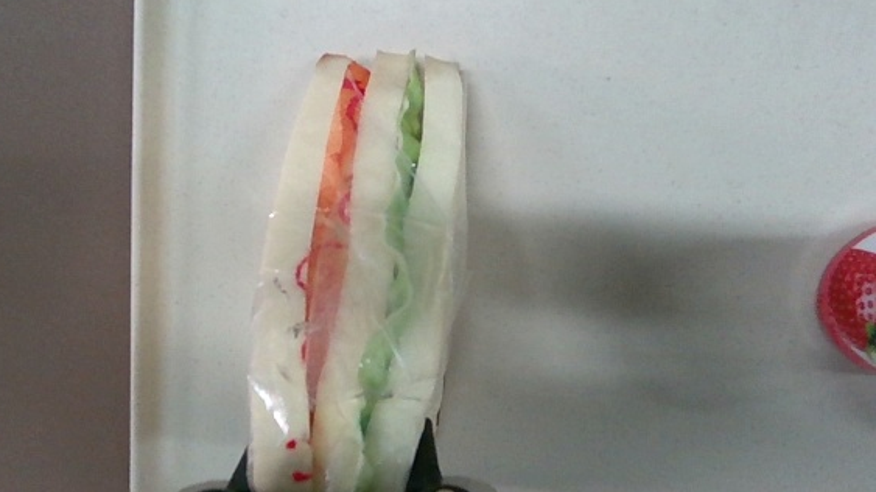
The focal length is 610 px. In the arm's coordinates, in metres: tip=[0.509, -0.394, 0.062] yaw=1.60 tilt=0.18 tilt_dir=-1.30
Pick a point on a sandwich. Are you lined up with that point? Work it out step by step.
Sandwich: pixel (357, 313)
Going straight down, the gripper lands at: (337, 421)
Error right in the image ≈ 0.009 m
Error up in the image ≈ 0.039 m
Image right, in the arm's axes = (cos(yaw), sin(yaw)) = (cos(1.60), sin(1.60)) = (-0.029, 1.000)
Image up, in the arm's axes = (-sin(yaw), cos(yaw)) = (-1.000, -0.029)
Move = error right × image right + error up × image up = 0.009 × (-0.029, 1.000) + 0.039 × (-1.000, -0.029) = (-0.039, 0.008) m
Goal = tip + move = (0.509, -0.394) + (-0.039, 0.008) = (0.470, -0.386) m
Length of the move = √((-0.039)² + 0.008²) = 0.040 m
Lined up (within 0.02 m)? 0.040 ≥ 0.02, so no
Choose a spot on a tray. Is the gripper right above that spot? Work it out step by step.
Tray: pixel (629, 80)
Going straight down, the gripper lands at: (337, 421)
Error right in the image ≈ 0.081 m
Error up in the image ≈ 0.091 m
Image right, in the arm's axes = (cos(yaw), sin(yaw)) = (cos(1.60), sin(1.60)) = (-0.029, 1.000)
Image up, in the arm's axes = (-sin(yaw), cos(yaw)) = (-1.000, -0.029)
Move = error right × image right + error up × image up = 0.081 × (-0.029, 1.000) + 0.091 × (-1.000, -0.029) = (-0.093, 0.078) m
Goal = tip + move = (0.509, -0.394) + (-0.093, 0.078) = (0.416, -0.316) m
Length of the move = √((-0.093)² + 0.078²) = 0.121 m
Lined up (within 0.02 m)? 0.121 ≥ 0.02, so no
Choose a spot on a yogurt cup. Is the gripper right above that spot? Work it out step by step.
Yogurt cup: pixel (848, 296)
Going straight down, the gripper lands at: (337, 421)
Error right in the image ≈ 0.142 m
Error up in the image ≈ 0.029 m
Image right, in the arm's axes = (cos(yaw), sin(yaw)) = (cos(1.60), sin(1.60)) = (-0.029, 1.000)
Image up, in the arm's axes = (-sin(yaw), cos(yaw)) = (-1.000, -0.029)
Move = error right × image right + error up × image up = 0.142 × (-0.029, 1.000) + 0.029 × (-1.000, -0.029) = (-0.033, 0.141) m
Goal = tip + move = (0.509, -0.394) + (-0.033, 0.141) = (0.476, -0.253) m
Length of the move = √((-0.033)² + 0.141²) = 0.145 m
Lined up (within 0.02 m)? 0.145 ≥ 0.02, so no
